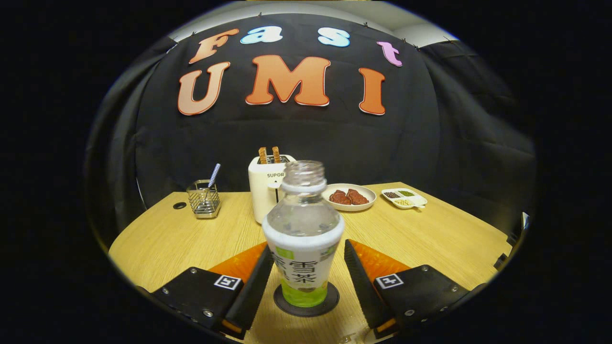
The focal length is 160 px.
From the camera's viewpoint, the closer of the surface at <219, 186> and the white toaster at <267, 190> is the white toaster at <267, 190>.
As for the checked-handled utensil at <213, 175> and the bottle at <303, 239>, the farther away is the checked-handled utensil.
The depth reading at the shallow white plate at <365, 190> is 55.0 centimetres.
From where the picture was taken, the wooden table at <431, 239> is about 27.5 centimetres away.
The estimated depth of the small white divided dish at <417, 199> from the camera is 47.8 centimetres.
